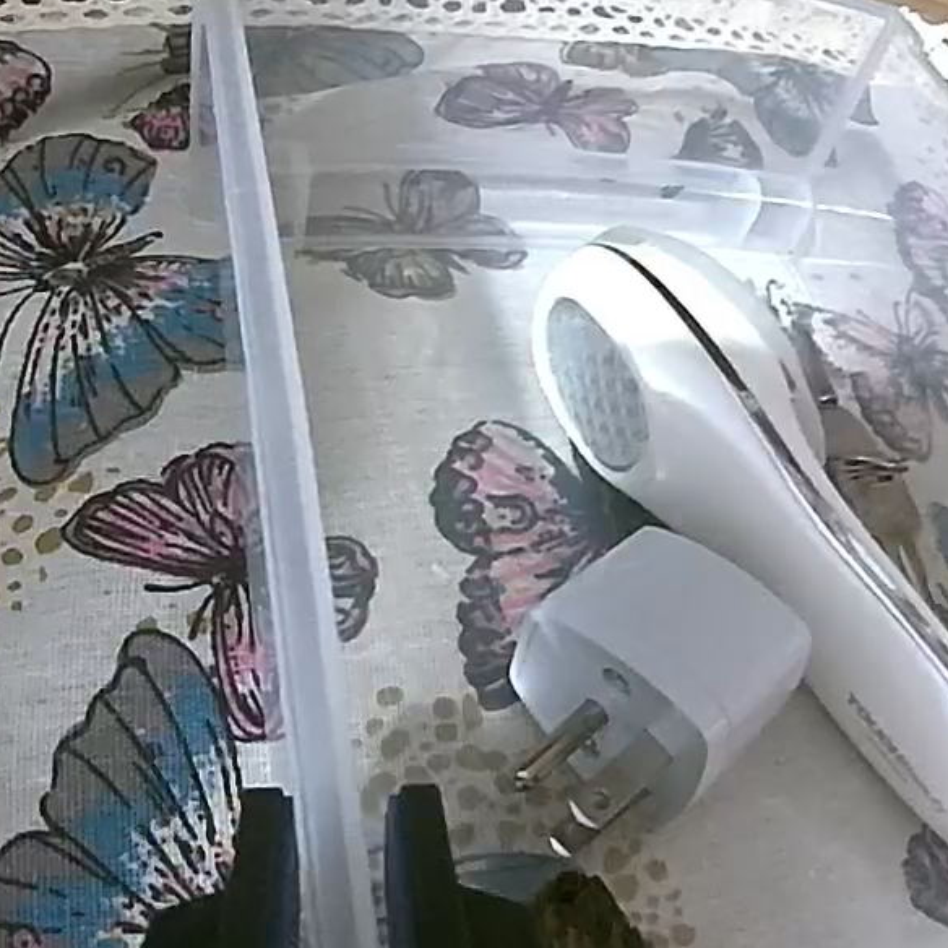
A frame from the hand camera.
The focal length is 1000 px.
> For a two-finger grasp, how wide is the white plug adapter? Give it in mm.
47 mm
